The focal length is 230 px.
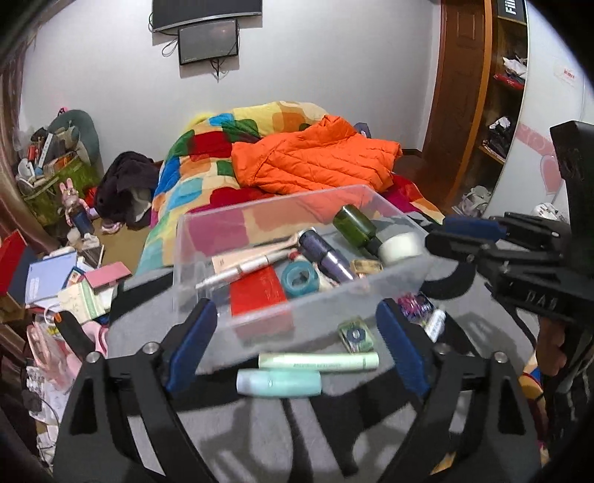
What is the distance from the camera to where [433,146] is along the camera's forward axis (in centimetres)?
197.2

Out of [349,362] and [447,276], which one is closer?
[349,362]

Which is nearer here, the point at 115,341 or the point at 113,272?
the point at 115,341

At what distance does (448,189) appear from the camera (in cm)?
179.6

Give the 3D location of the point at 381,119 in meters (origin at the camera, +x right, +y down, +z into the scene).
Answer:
(0.806, -1.152, 1.862)

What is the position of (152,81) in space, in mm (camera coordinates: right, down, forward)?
(-1002, -1089, 1047)

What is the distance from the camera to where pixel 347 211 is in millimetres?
300

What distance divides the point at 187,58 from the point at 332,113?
4.039 ft

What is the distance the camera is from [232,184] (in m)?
0.636

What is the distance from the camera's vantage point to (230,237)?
0.286m

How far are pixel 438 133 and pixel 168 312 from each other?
2.565 metres

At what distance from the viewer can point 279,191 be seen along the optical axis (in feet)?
1.778

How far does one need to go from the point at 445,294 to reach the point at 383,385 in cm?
15.3

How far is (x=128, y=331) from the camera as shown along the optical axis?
0.200 metres

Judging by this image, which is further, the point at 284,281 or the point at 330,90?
the point at 330,90

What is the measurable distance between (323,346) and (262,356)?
6.0cm

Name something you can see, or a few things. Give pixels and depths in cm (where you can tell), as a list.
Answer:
- red packet (258, 292): 22.5 cm
- green bottle (354, 225): 29.6 cm
- purple tube (326, 256): 26.7 cm
- white bandage roll (400, 247)
- clear plastic bin (297, 320)
- blue tape roll (300, 279)

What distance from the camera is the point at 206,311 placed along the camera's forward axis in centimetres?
9.8
